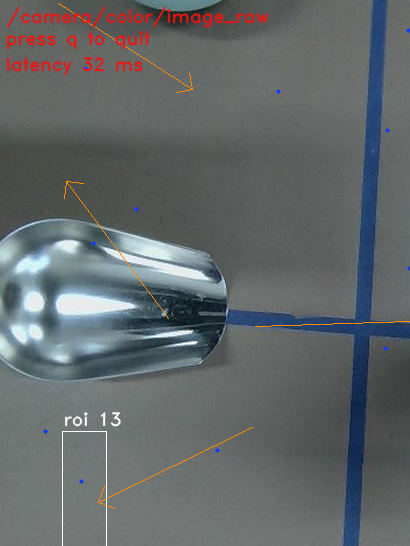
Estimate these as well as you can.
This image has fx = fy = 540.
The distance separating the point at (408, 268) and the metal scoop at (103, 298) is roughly 19.9cm.
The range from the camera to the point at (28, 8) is 40.2cm.
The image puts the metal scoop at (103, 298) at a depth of 33.4cm.
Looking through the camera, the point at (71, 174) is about 38.3cm away.
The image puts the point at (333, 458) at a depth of 34.0cm.
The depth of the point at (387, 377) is 34.4cm.
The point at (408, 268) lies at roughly 35.2cm from the camera.
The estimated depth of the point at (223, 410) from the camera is 35.1cm.
